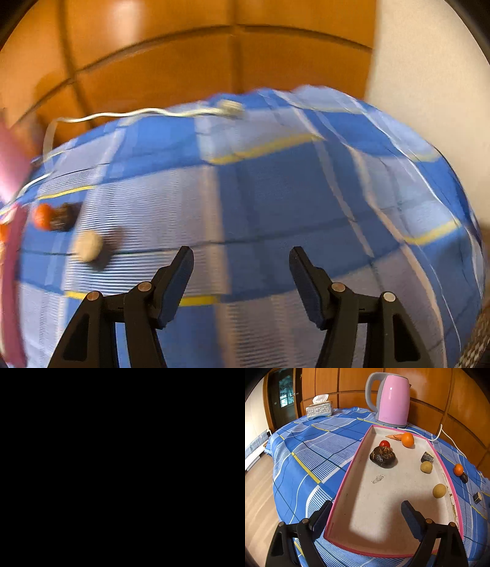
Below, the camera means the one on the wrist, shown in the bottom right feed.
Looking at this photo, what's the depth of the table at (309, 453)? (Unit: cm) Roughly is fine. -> 20 centimeters.
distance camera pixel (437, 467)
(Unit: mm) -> 180 millimeters.
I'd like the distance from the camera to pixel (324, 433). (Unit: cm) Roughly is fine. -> 29 centimeters.
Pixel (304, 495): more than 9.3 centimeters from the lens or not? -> Yes.
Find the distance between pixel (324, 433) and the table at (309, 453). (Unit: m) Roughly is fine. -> 0.13 meters.
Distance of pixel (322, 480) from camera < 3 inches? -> No.
